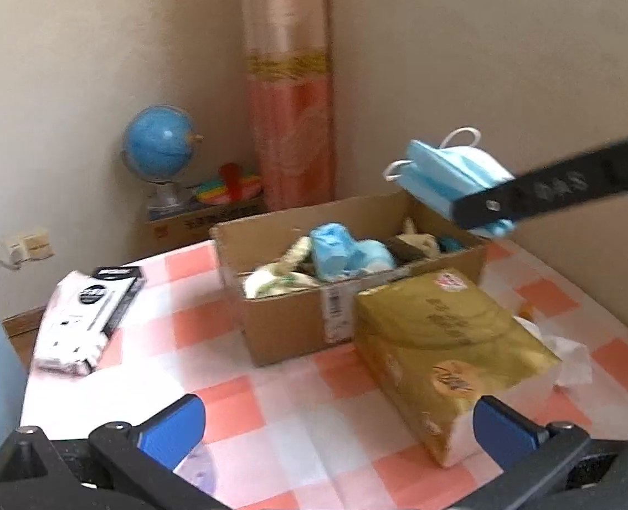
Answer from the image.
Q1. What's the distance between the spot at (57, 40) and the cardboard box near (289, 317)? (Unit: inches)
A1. 45.8

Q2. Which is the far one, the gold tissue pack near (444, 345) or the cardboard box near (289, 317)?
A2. cardboard box

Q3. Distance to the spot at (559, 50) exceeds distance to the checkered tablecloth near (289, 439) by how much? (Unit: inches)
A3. 3.2

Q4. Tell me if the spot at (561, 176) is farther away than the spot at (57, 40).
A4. No

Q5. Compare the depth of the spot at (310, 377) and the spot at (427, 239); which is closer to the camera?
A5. spot at (310, 377)

